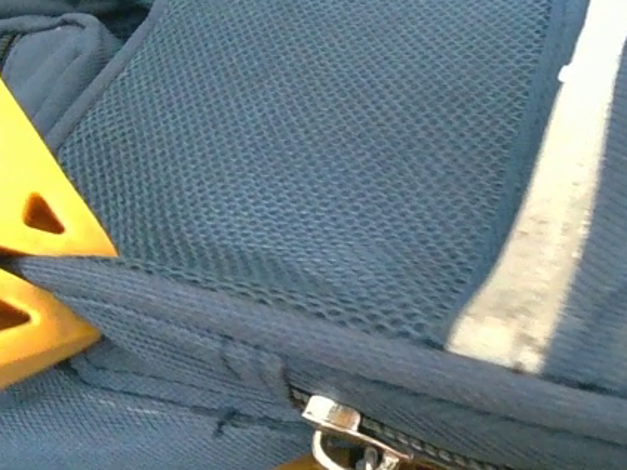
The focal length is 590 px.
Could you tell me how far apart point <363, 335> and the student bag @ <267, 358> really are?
It comes to 12 mm.

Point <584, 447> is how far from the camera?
Close to 60 mm.

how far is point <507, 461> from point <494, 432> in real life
I get 6 mm.

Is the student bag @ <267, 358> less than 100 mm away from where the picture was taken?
Yep

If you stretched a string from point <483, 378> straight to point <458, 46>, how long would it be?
Around 81 mm.

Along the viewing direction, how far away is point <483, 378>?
Approximately 60 mm.

